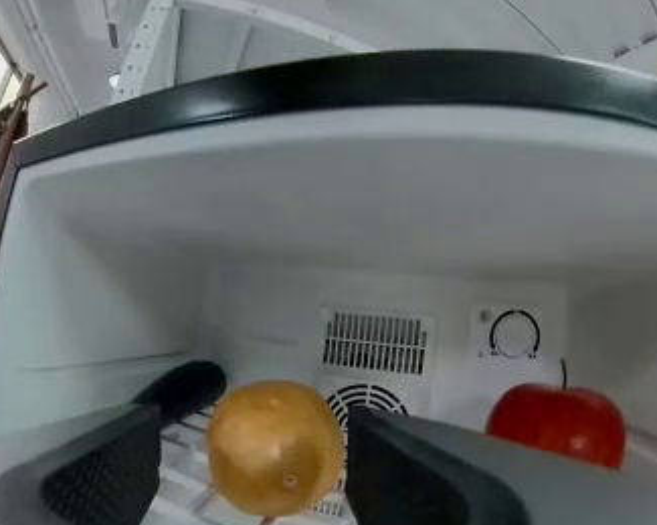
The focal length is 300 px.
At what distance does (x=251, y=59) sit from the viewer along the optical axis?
0.757m

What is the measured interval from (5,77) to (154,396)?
662.8 cm

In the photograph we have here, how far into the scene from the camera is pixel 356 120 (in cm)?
8.3

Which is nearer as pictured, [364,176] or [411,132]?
[411,132]

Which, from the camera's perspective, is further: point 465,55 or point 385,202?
point 385,202

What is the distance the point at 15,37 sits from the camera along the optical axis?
2.494 meters

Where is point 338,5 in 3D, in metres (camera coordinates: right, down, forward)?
(0.127, -1.408, 1.413)

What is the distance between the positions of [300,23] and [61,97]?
7048mm

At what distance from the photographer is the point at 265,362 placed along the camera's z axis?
279 millimetres

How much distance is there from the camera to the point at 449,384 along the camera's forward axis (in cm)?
25.4

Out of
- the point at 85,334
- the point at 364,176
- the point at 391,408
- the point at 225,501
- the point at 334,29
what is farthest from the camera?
the point at 334,29

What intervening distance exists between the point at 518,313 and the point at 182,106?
11.26 inches

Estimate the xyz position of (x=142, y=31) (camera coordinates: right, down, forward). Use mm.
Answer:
(-358, -491, 462)

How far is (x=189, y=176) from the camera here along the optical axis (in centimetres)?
10.7

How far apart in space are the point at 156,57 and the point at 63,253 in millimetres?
606

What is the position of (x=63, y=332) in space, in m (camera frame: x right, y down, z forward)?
(-0.157, 0.044, 0.138)

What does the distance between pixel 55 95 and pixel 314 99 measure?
25.365ft

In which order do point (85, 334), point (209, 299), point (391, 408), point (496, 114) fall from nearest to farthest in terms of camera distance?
point (496, 114) → point (85, 334) → point (391, 408) → point (209, 299)

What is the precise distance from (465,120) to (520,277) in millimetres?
206

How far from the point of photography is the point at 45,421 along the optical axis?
0.122m

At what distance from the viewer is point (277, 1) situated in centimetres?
127.8

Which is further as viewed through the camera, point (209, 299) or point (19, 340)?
point (209, 299)

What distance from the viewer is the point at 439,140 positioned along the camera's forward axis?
81mm
